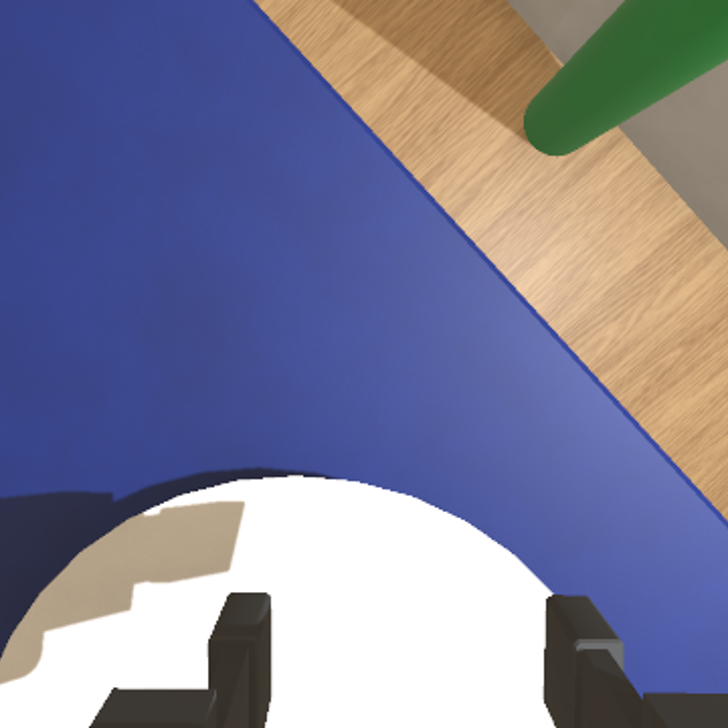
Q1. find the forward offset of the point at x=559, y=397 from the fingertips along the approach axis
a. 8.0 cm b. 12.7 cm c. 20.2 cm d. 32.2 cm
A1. b

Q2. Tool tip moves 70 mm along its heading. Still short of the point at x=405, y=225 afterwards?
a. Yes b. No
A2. a

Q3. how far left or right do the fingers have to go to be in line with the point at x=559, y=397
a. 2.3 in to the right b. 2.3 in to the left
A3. a

